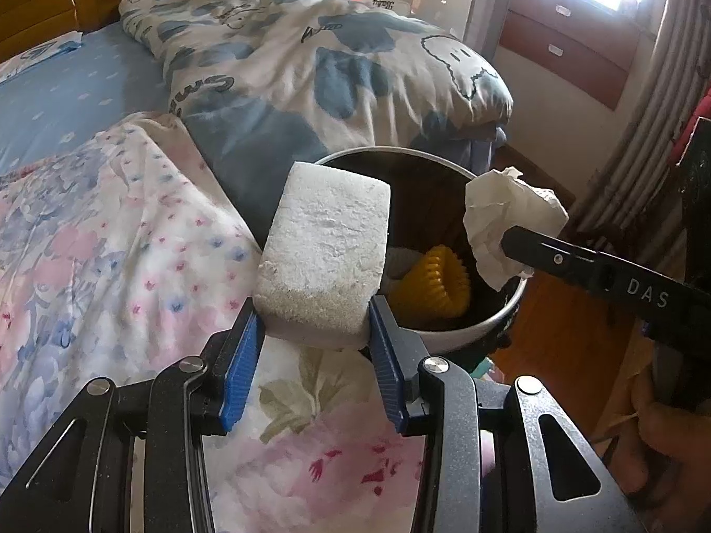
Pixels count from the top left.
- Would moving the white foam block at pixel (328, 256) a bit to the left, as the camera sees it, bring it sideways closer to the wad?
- No
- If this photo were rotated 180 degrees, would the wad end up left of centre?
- Yes
